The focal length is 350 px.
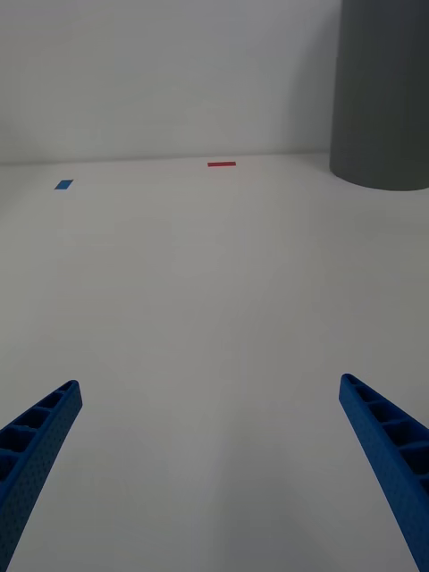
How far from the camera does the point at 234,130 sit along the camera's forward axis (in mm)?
565

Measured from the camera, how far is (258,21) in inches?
18.70

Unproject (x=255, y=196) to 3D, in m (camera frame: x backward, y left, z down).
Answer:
(-0.462, -0.055, -0.121)

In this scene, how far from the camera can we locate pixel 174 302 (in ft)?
0.98

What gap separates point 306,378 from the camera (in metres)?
0.23

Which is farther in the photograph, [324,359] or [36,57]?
[36,57]

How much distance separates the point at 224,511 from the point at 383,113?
17.39 inches

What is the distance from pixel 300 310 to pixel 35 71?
1.752 ft

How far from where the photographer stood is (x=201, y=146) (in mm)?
580

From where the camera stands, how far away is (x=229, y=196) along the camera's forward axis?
1.528ft

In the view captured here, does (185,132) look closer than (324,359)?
No

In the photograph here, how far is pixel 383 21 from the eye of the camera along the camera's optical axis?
36.0 centimetres

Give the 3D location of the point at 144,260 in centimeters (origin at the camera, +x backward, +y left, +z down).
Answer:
(-35.3, 6.9, -2.8)

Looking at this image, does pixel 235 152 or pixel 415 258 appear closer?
pixel 415 258

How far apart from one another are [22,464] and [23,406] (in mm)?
143

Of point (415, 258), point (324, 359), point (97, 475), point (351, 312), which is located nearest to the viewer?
point (97, 475)

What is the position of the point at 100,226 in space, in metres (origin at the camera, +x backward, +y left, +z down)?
(-0.416, 0.134, -0.073)

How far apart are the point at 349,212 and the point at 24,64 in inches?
20.15

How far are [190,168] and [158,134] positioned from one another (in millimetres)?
82

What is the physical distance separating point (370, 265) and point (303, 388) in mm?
166

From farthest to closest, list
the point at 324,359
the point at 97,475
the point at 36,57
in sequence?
the point at 36,57 > the point at 324,359 > the point at 97,475

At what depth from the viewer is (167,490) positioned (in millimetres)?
172

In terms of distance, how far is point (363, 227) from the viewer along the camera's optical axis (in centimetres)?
38.7
